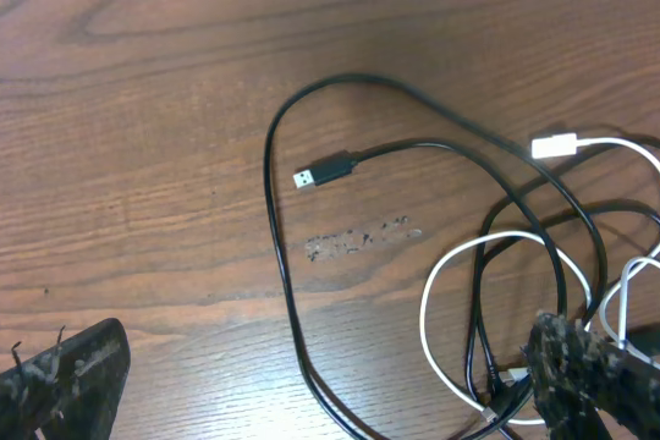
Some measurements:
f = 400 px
- What's the approach distance from the fingertips to the black USB plug seen at <336, 165>, in inches? Number only.
= 7.9
- From the wrist camera, does the black USB plug seen at <336, 165> show up left or right of the gripper?
= right
